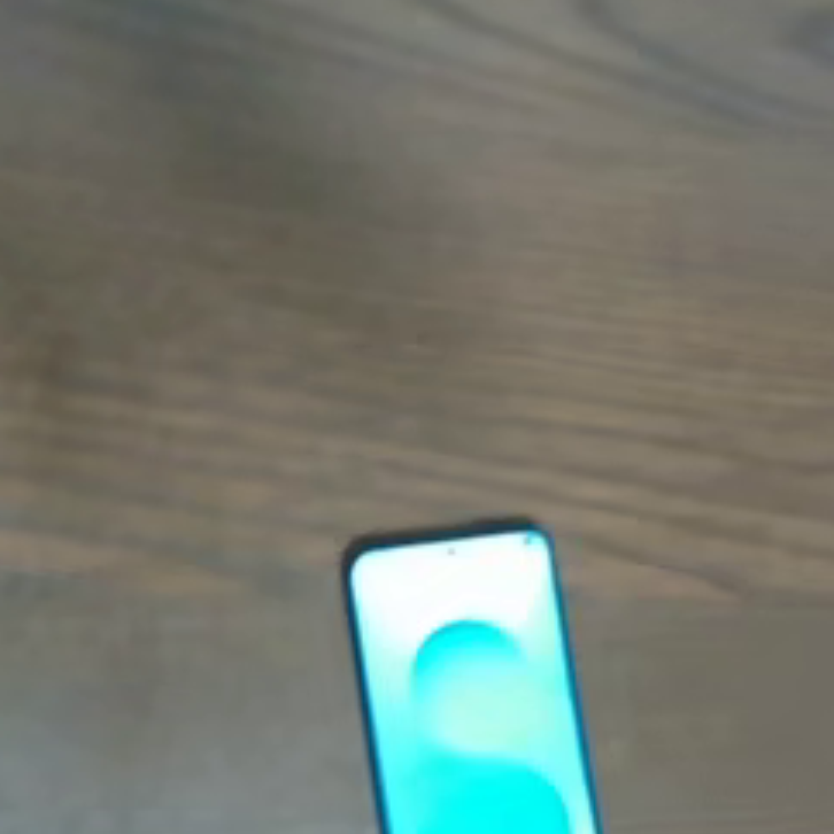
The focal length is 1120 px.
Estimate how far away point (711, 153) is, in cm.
45.7
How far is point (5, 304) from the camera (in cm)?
35.7
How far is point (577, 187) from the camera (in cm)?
43.3
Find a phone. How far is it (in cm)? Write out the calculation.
Position in the image: (480, 766)
Edge pixels: (377, 787), (588, 755)
Span in pixels = sqrt((588 - 377)^2 + (787 - 755)^2) = 213 px
Actual span: about 7.5 cm
Distance = focal length * actual span / span in pixels = 1120 * 7.5 / 213 = 39.4 cm
